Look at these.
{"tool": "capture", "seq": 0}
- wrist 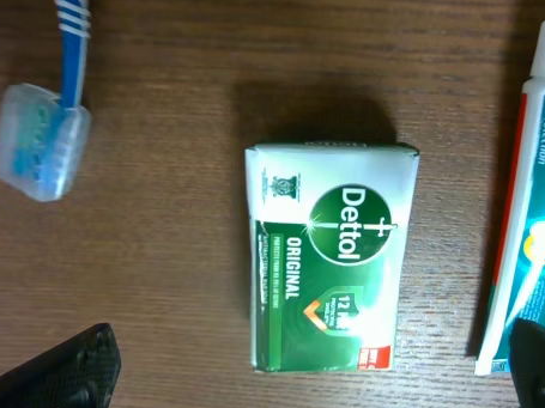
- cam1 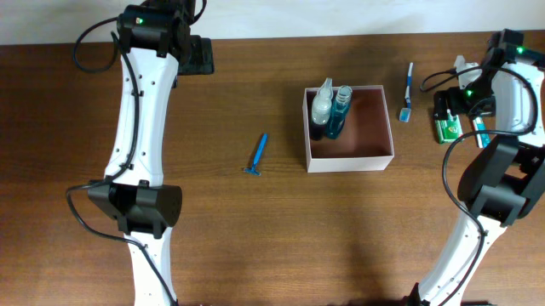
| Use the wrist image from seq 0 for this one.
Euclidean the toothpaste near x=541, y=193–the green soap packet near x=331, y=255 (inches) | 3 |
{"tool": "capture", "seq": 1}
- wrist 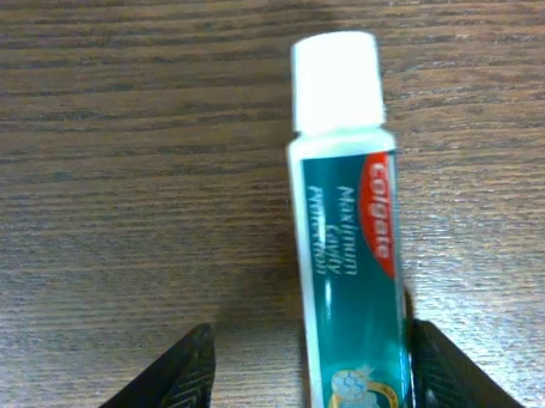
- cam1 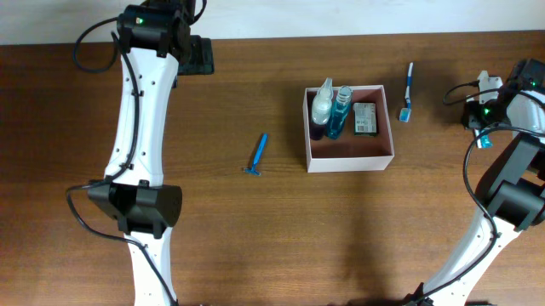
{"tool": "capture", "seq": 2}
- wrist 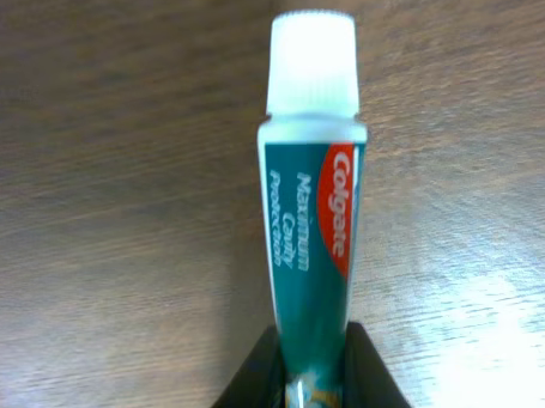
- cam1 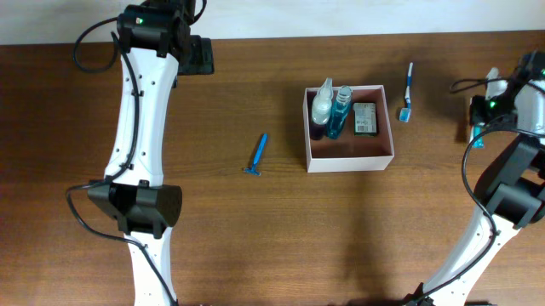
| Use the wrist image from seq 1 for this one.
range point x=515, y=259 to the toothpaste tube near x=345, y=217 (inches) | 2 |
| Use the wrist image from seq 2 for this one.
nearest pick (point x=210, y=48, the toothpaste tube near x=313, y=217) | toothpaste tube near x=313, y=217 |
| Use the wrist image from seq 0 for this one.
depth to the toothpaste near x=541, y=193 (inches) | 5 |
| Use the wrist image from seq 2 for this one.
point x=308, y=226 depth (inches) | 3 |
